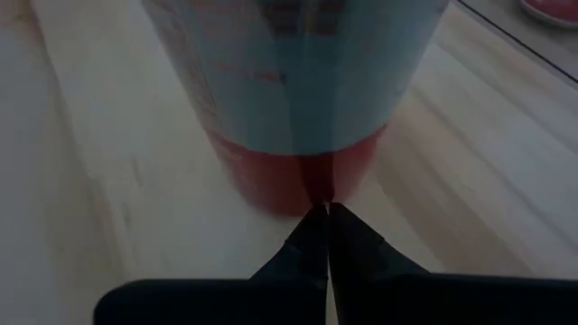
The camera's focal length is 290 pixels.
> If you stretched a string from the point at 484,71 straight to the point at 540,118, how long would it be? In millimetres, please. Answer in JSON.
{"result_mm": 37}
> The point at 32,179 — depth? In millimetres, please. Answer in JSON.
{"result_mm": 136}
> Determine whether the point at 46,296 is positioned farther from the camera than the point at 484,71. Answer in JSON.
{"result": false}
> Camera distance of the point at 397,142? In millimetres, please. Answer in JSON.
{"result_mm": 142}
